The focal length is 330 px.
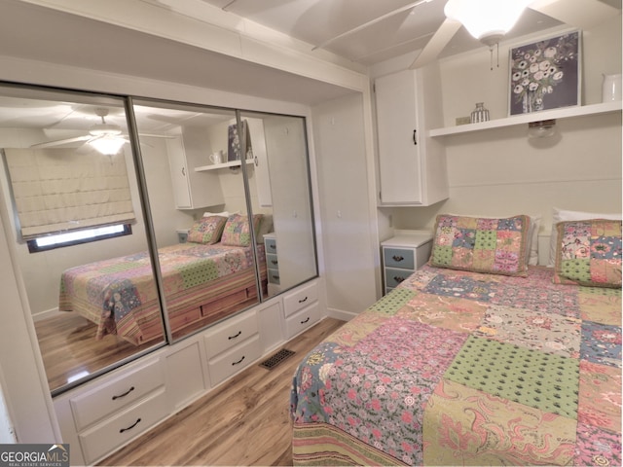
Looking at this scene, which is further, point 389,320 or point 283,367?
point 283,367

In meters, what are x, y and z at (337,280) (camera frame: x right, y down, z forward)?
(0.26, 0.48, 3.33)

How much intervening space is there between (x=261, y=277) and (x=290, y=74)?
5.19ft

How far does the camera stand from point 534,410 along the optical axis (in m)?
1.10

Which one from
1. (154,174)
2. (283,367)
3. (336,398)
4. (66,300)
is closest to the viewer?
(336,398)

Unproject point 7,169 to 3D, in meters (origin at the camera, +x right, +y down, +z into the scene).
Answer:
(-1.43, -0.30, 1.55)

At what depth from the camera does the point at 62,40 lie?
141cm

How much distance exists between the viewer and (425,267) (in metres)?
2.68

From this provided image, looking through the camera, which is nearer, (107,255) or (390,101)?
(107,255)

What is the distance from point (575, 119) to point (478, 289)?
1.49 meters

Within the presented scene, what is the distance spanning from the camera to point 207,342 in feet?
7.68

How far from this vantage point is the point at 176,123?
7.37 feet

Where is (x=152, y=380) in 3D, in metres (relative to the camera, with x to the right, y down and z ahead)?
(-0.99, 0.92, 2.05)

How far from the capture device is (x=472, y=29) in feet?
4.13

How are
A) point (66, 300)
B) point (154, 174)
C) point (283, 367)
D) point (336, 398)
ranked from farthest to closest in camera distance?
point (283, 367)
point (154, 174)
point (66, 300)
point (336, 398)

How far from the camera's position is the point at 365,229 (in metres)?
3.03

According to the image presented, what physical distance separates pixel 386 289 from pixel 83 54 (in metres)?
2.73

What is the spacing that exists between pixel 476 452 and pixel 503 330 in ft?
2.43

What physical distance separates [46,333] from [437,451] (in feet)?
6.34

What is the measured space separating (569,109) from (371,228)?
1631 mm

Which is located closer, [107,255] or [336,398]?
[336,398]

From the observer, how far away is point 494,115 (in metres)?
2.71

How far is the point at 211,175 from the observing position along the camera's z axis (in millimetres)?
2500
